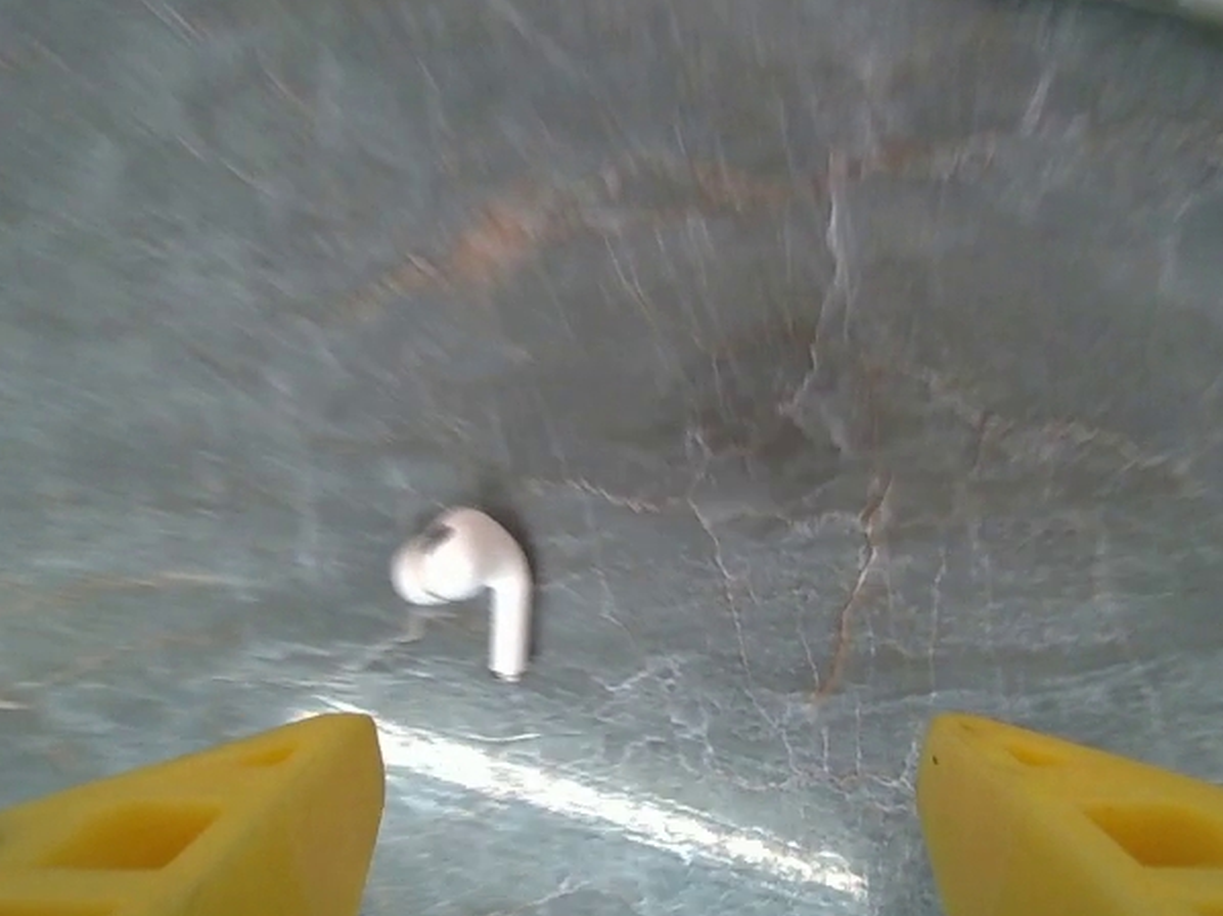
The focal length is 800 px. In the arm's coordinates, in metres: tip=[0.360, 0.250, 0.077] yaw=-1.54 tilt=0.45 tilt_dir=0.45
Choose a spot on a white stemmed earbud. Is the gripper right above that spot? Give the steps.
White stemmed earbud: at (463, 557)
Going straight down, the gripper lands at: (704, 628)
Error right in the image: about -0.041 m
Error up in the image: about 0.014 m
Image right, in the arm's axes = (cos(yaw), sin(yaw)) = (cos(-1.54), sin(-1.54)) = (0.031, -1.000)
Image up, in the arm's axes = (-sin(yaw), cos(yaw)) = (1.000, 0.031)
Move = error right * image right + error up * image up = -0.041 * (0.031, -1.000) + 0.014 * (1.000, 0.031) = (0.013, 0.041) m
New position = tip + move = (0.360, 0.250) + (0.013, 0.041) = (0.373, 0.291) m
Distance to move = sqrt(0.013^2 + 0.041^2) = 0.043 m
Lined up (within 0.02 m)? 0.043 >= 0.02, so no
